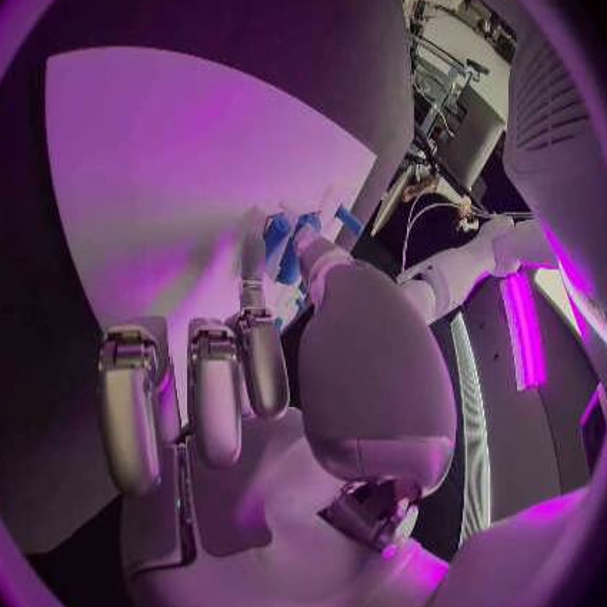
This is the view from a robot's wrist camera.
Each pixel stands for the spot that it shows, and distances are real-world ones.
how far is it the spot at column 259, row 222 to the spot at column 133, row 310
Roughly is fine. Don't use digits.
Ten centimetres
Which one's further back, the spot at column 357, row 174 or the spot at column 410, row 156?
The spot at column 410, row 156
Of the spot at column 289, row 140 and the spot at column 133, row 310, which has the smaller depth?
The spot at column 133, row 310
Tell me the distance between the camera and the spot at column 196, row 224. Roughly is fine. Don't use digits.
Nine centimetres
